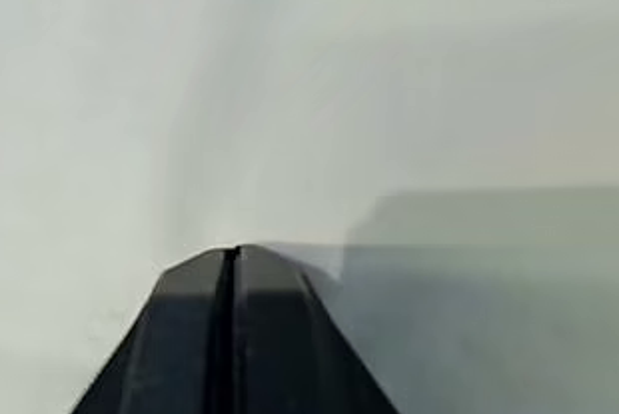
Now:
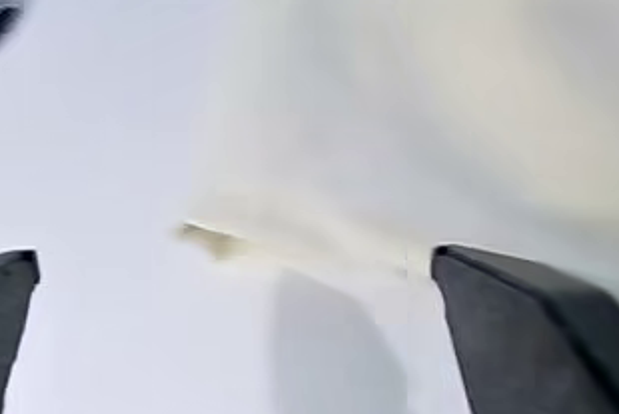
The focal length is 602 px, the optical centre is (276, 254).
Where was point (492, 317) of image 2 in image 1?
on the gripper
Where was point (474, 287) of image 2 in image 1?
on the gripper
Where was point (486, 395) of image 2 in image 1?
on the gripper
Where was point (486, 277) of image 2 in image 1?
on the gripper
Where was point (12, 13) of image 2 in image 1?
out of view
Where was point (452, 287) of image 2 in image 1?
on the gripper
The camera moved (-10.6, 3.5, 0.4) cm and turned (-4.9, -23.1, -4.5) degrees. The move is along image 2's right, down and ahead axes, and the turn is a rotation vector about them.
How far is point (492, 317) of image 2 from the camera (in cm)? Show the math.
In image 1: it moves with the camera, so can't triangulate
Estimated depth ≈ 8.0 cm
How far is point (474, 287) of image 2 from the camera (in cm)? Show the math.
In image 1: it moves with the camera, so can't triangulate
Estimated depth ≈ 8.6 cm
